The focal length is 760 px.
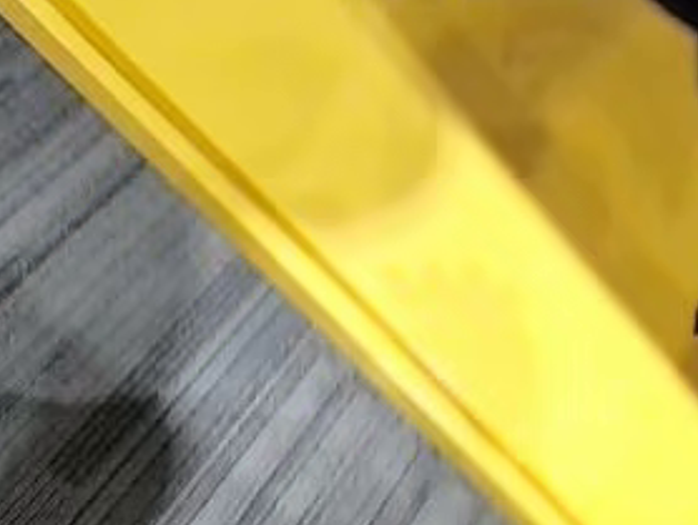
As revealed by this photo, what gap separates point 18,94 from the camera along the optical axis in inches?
21.10

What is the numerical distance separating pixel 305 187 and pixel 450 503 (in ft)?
1.160

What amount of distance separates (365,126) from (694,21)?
342mm

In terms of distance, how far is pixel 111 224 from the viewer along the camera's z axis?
0.550 m

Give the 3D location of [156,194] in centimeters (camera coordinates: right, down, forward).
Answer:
(-13.4, -5.1, 56.3)

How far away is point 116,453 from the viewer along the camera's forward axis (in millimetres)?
544

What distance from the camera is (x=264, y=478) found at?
577 millimetres

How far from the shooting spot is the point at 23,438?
1.729 feet

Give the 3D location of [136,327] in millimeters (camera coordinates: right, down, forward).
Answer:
(-141, 41, 552)

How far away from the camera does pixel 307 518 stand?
0.587 meters

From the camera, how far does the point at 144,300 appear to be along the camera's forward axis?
1.823 ft

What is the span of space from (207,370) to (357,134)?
24.8cm

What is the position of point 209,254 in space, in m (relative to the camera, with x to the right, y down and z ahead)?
(-0.098, -0.008, 0.574)

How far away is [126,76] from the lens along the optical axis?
1.156ft

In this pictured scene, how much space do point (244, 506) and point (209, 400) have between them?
7.7cm

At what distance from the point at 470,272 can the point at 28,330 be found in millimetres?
295

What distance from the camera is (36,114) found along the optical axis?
53.9 cm

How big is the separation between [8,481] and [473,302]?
12.40 inches
